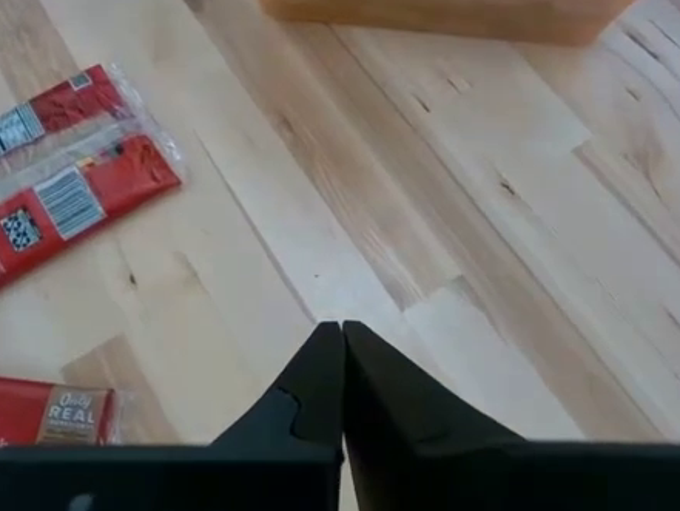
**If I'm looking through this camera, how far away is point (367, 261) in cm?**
29cm

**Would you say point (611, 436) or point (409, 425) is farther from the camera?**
Point (611, 436)

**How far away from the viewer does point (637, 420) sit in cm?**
28cm

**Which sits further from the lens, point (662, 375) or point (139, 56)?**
Point (139, 56)

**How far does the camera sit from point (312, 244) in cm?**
29cm

